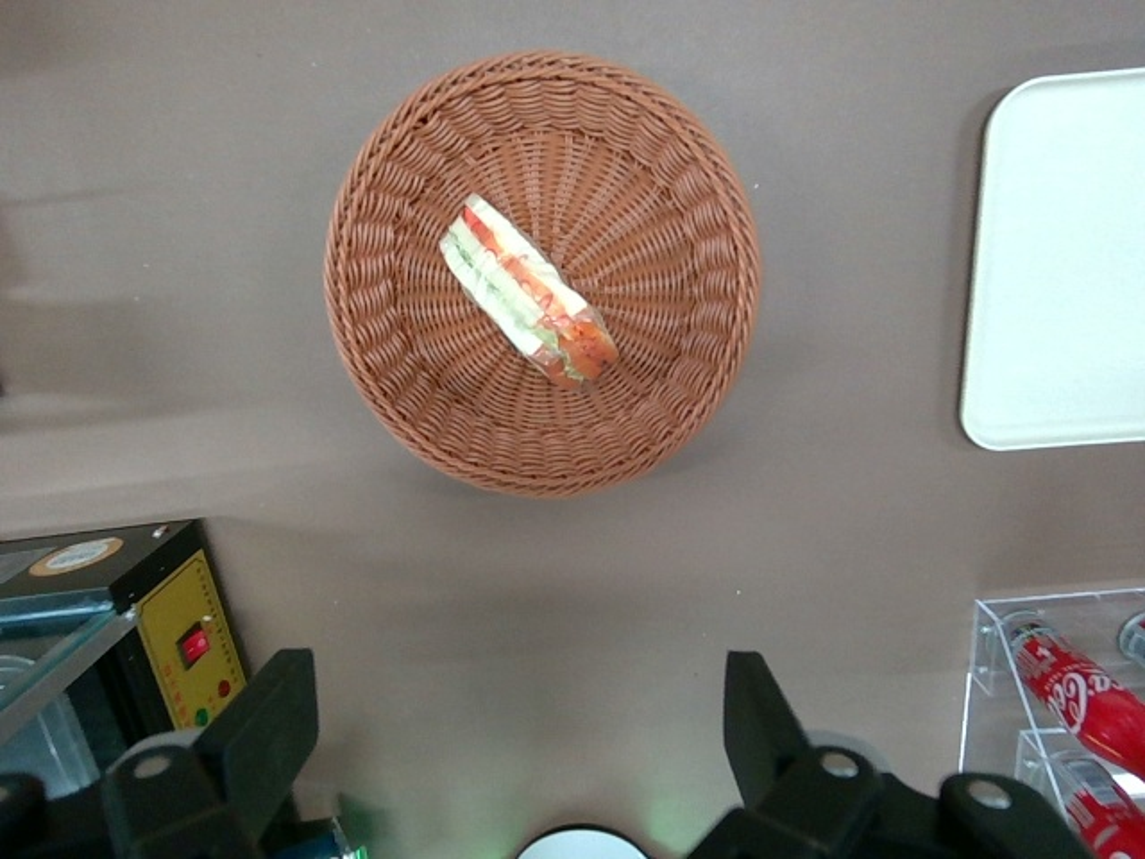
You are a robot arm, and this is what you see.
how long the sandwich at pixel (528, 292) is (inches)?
5.5 in
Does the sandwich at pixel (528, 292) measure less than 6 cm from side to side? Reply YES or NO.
YES
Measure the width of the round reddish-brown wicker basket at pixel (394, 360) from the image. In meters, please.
0.287 m
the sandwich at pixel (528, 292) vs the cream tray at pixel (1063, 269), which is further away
the cream tray
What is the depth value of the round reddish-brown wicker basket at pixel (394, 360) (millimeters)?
510 mm
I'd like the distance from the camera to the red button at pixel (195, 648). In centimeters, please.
55.1 cm
